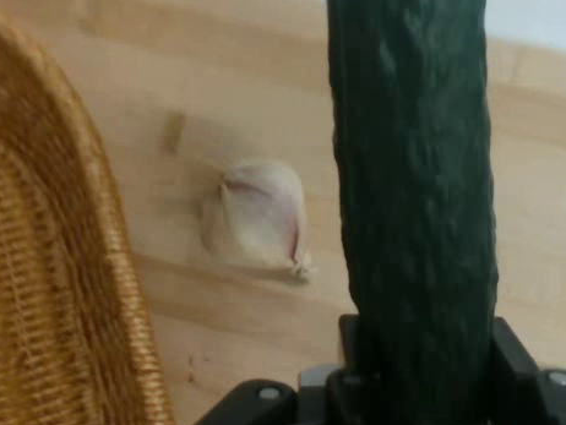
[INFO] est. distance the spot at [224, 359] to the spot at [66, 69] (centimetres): 16
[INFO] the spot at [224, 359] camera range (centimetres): 33
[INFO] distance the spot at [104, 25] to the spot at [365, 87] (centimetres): 25
